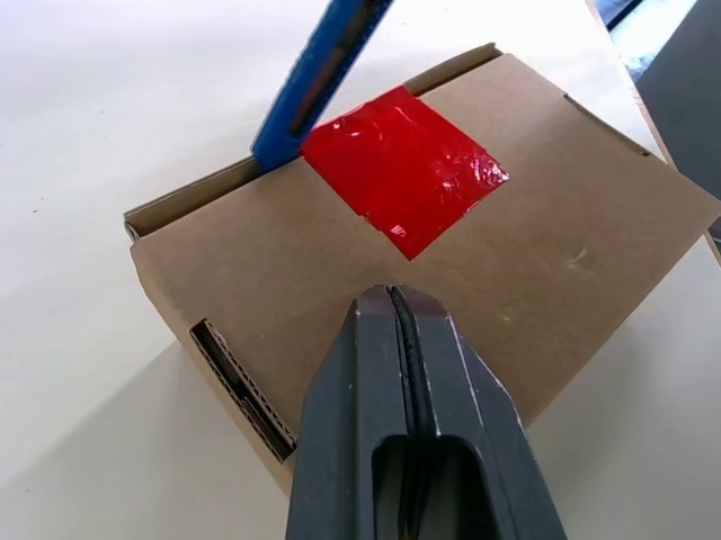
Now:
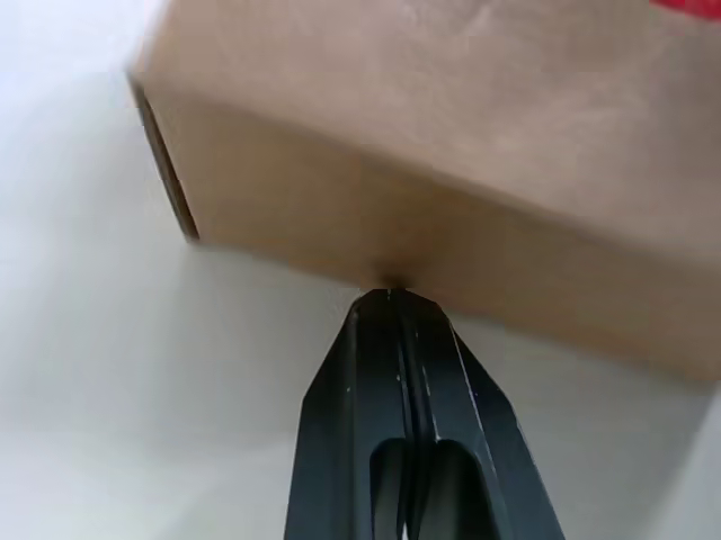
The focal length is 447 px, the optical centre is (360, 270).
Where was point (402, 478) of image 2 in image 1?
on the gripper
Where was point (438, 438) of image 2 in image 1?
on the gripper
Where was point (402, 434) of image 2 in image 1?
on the gripper
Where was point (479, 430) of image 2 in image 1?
on the gripper
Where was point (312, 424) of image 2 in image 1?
on the gripper
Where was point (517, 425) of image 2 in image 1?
on the gripper
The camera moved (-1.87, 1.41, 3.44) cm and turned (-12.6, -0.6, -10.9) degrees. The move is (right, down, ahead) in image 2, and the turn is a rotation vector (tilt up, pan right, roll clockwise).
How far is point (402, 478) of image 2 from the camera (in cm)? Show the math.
Match in image 1: it moves with the camera, so can't triangulate
Estimated depth ~ 6.0 cm
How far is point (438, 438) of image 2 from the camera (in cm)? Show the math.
Match in image 1: it moves with the camera, so can't triangulate
Estimated depth ~ 5.7 cm
